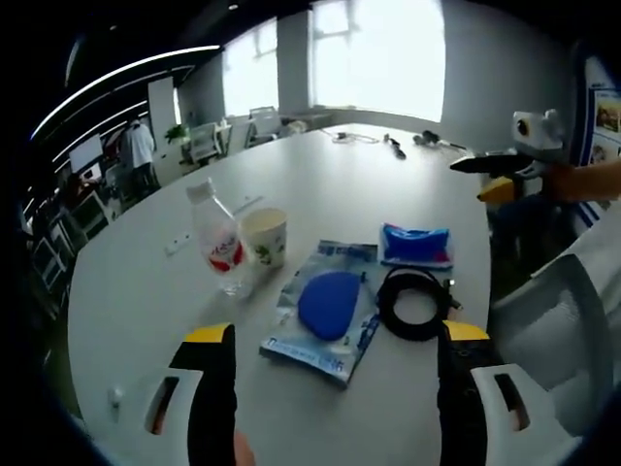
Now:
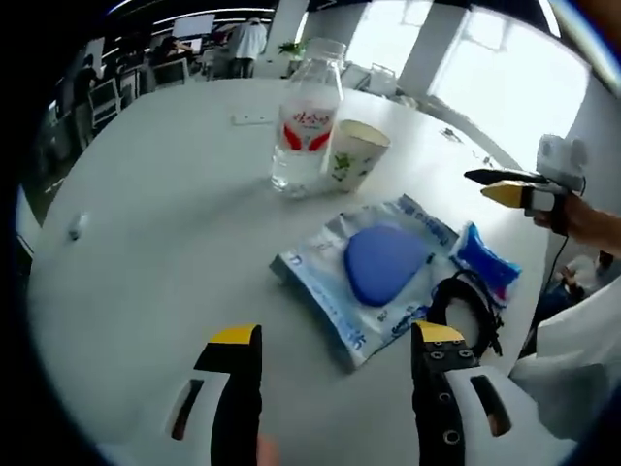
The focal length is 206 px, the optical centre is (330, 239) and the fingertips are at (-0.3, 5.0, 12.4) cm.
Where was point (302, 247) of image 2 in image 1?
[271, 330]
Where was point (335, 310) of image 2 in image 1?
[312, 356]
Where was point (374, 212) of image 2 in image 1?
[304, 272]
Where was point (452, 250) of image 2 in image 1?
[378, 258]
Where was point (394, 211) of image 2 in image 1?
[318, 260]
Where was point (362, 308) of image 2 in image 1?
[330, 344]
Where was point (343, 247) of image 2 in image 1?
[295, 313]
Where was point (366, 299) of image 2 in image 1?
[329, 337]
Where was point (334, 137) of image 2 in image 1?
[245, 238]
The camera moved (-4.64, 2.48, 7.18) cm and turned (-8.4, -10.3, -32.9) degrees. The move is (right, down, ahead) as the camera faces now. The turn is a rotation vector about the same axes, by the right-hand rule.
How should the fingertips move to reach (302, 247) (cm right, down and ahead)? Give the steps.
Same point in image 1: (271, 330)
Lens distortion: too large to triangulate
Depth by eye ≈ 18.1 cm
Right of the camera = (x − centre x) × depth ÷ focal length = (302 − 330) × 18.1 ÷ 206 = -2.5 cm
Down from the camera = (y − centre y) × depth ÷ focal length = (247 − 239) × 18.1 ÷ 206 = 0.7 cm
Offset = (right, down, depth) − fingertips = (-2.5, 0.7, 18.1) − (-0.3, 5.0, 12.4) = (-2.2, -4.3, 5.7) cm
Would the fingertips close on that exact spot? no
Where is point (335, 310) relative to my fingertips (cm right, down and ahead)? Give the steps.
Same point in image 1: (312, 356)
Lens distortion: too large to triangulate
Depth by eye ≈ 15.3 cm
Right of the camera ≈ 0.3 cm
Down from the camera ≈ 5.5 cm
Offset = (right, down, depth) − fingertips = (0.3, 5.5, 15.3) − (-0.3, 5.0, 12.4) = (0.6, 0.5, 2.9) cm
Would the fingertips close on that exact spot? no
